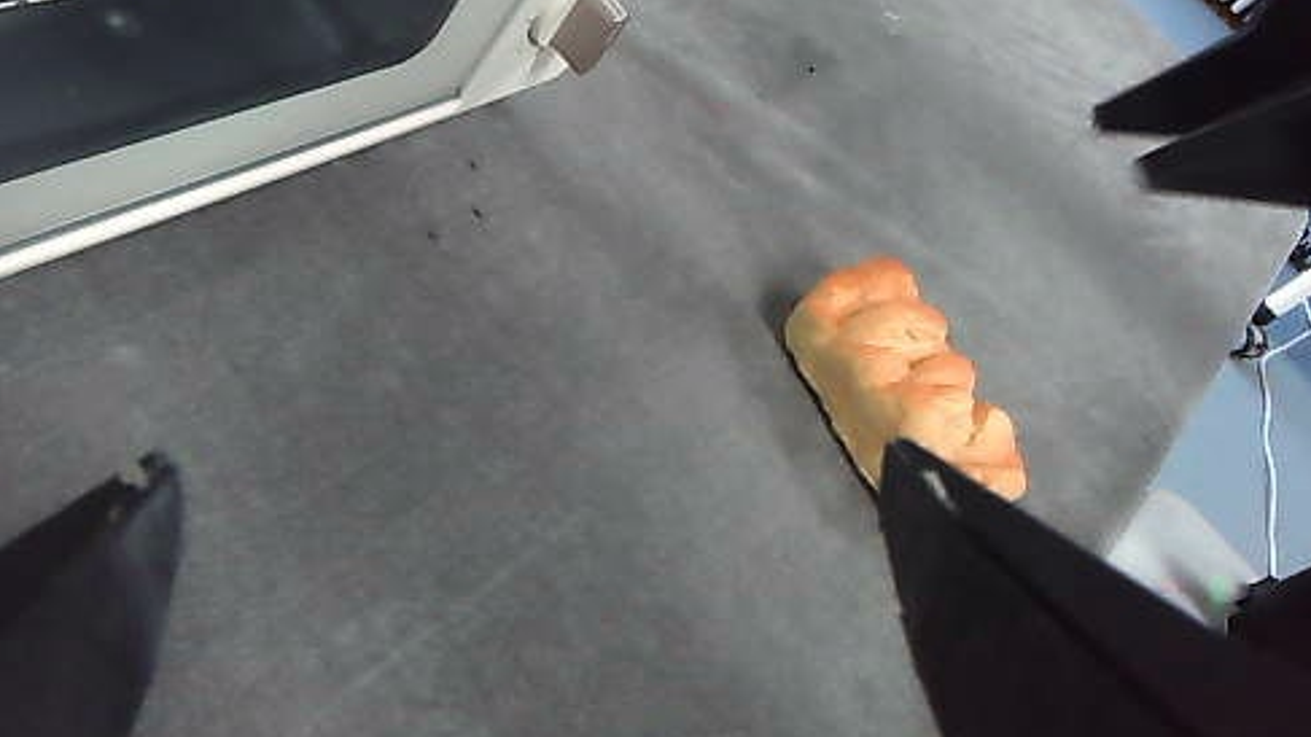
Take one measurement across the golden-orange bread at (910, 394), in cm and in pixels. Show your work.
True size ≈ 5.8 cm
Edge pixels: (840, 439), (967, 358)
Size in pixels = √((967 - 840)² + (439 - 358)²) = 151 px
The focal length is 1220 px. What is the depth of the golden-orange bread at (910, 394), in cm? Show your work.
Depth = focal length · true size / size in pixels = 1220 · 5.8 / 151 = 46.9 cm
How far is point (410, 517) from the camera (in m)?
0.37
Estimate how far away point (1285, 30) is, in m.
0.34
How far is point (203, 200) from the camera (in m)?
0.39
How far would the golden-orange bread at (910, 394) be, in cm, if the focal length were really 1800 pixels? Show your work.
Depth = focal length · true size / size in pixels = 1800 · 5.8 / 151 = 69.1 cm
